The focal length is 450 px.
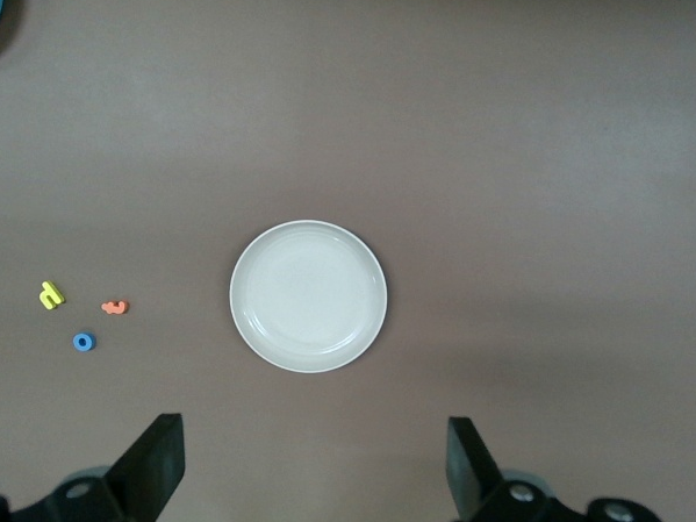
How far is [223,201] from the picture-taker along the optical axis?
575 mm

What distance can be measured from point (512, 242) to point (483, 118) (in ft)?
0.53

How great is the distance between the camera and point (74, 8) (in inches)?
21.28

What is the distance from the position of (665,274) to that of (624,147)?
6.93 inches

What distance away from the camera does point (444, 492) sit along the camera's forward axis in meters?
0.64

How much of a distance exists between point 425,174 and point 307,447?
40.6 centimetres

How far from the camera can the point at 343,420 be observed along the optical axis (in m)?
0.62

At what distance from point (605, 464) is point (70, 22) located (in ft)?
2.98

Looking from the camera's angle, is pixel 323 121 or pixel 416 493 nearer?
pixel 323 121

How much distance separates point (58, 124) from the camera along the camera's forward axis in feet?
1.85

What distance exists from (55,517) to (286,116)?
515 mm

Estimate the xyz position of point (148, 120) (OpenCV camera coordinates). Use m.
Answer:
(-0.250, -0.176, 0.560)

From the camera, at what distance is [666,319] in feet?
1.93

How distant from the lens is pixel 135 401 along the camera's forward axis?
62.5 cm

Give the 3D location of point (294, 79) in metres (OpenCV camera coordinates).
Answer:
(-0.065, -0.221, 0.548)

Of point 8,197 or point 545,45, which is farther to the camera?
point 8,197

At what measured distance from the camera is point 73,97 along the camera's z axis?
55.7 cm

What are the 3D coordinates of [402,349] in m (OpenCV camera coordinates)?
(0.073, 0.119, 0.603)

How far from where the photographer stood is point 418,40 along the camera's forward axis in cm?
53.7

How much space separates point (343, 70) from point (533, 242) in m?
0.32
